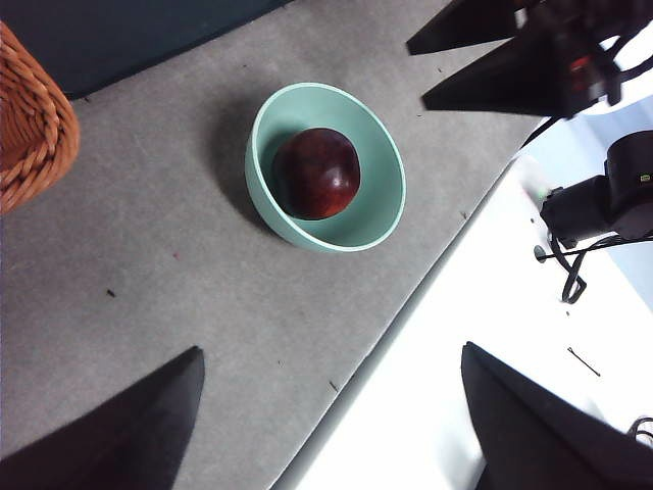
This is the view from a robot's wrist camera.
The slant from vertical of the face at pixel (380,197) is 24 deg.
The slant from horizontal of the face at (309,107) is 78 deg.
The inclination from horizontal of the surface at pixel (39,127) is 55 deg.
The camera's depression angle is 55 deg.
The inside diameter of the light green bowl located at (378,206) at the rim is 0.118 m.
